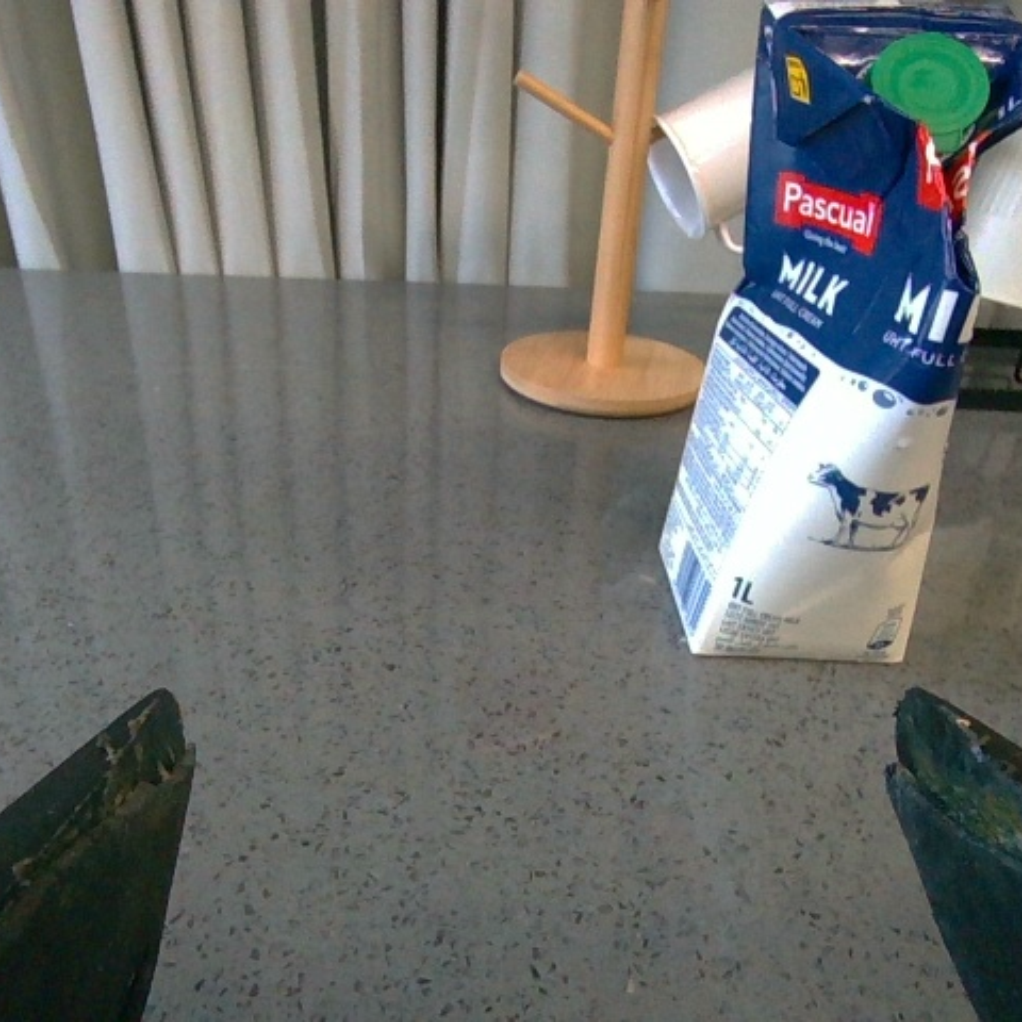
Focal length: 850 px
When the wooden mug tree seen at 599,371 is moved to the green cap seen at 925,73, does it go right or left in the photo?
Right

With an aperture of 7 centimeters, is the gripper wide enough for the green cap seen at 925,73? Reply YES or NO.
YES

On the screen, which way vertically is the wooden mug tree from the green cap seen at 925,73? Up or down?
Down

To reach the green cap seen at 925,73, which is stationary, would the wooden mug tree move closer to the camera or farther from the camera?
Closer

